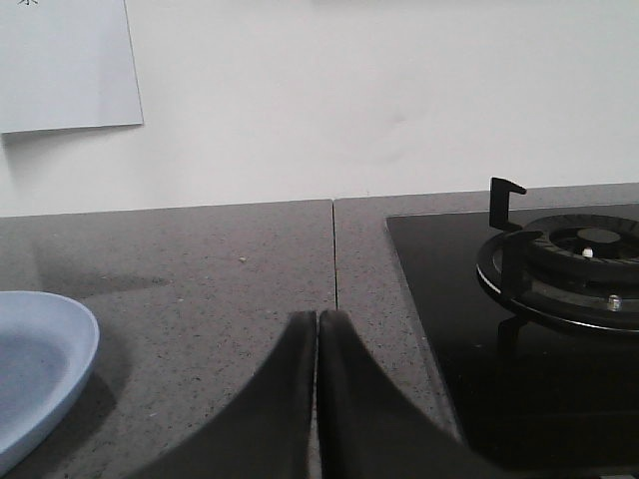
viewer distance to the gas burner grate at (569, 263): 350 millimeters.
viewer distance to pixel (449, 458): 64 millimeters.
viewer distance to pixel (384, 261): 456 millimeters.
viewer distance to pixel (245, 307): 386 millimeters.
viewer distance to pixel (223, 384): 294 millimeters.
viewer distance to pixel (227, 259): 487 millimeters.
